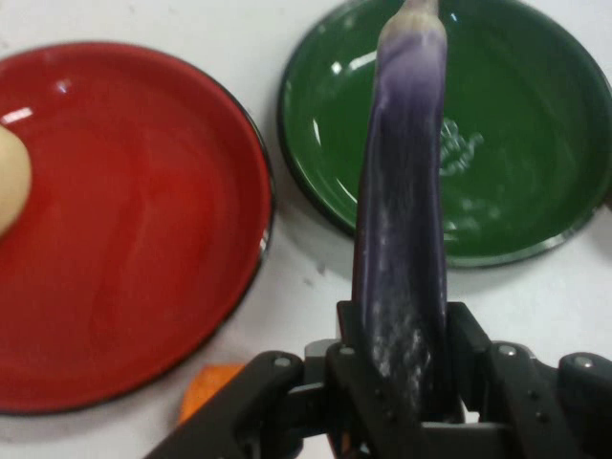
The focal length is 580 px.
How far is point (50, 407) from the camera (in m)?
0.292
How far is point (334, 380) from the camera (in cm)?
12.6
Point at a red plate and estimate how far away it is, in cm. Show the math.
Pixel: (135, 246)
Edge pixels: (12, 228), (270, 228)
Size in the image = 270 - 12 = 258 px
Physical size ≈ 16.4 cm
Depth = focal length × physical size / size in the image = 580 × 16.4 / 258 = 36.9 cm
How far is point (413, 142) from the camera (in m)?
0.194
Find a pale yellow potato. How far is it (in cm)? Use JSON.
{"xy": [15, 167], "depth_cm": 34.2}
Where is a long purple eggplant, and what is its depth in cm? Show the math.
Pixel: (400, 267)
Edge pixels: (358, 211), (440, 209)
Size in the image = √((440 - 358)² + (211 - 209)²) = 82 px
Physical size ≈ 2.6 cm
Depth = focal length × physical size / size in the image = 580 × 2.6 / 82 = 18.4 cm
